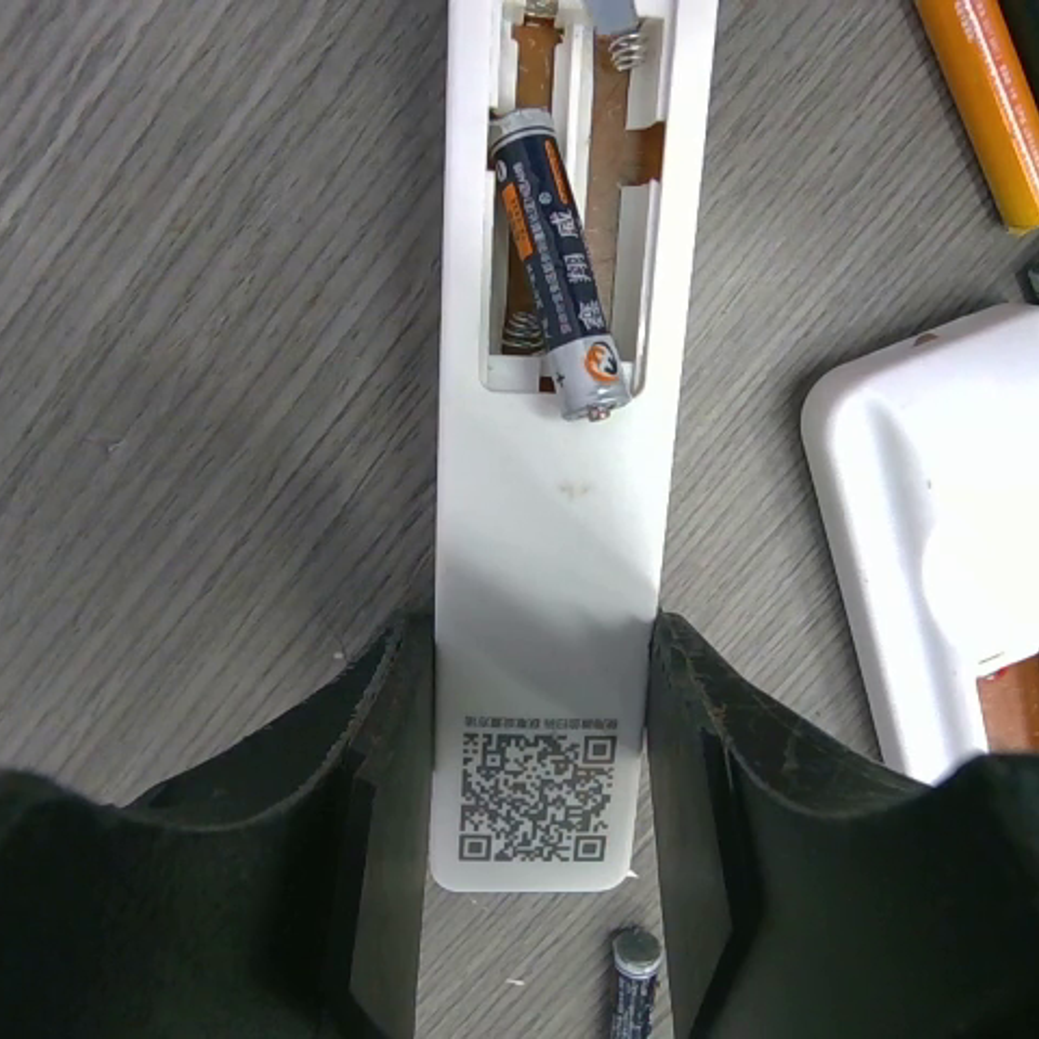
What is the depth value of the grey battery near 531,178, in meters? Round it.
0.11 m
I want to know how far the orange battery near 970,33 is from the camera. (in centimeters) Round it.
13 cm
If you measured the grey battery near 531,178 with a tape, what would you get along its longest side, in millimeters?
42 mm
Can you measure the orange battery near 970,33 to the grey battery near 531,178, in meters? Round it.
0.08 m
